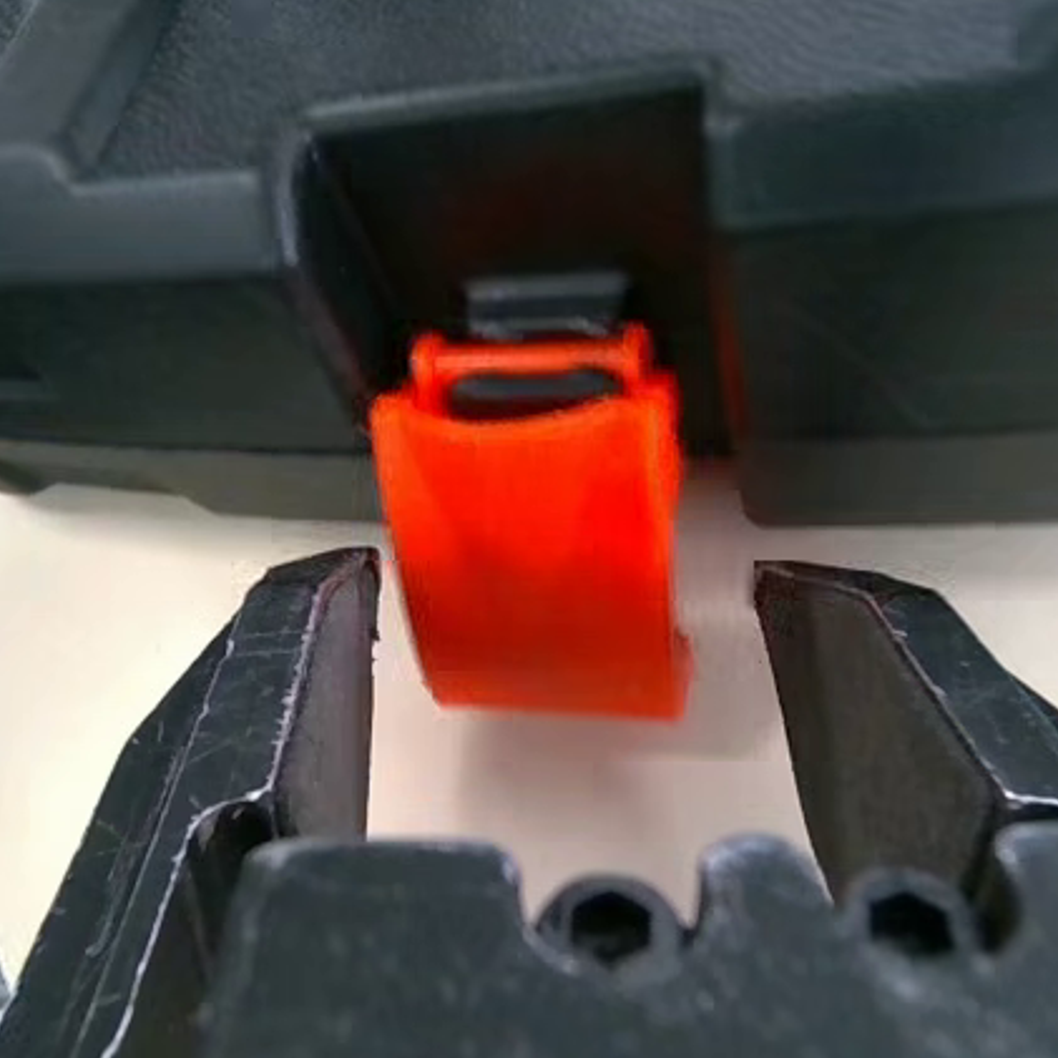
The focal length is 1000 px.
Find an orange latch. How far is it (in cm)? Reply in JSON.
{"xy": [526, 458], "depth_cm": 9.1}
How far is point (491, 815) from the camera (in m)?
0.120
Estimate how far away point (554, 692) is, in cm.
10.5
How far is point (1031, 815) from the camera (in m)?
0.063
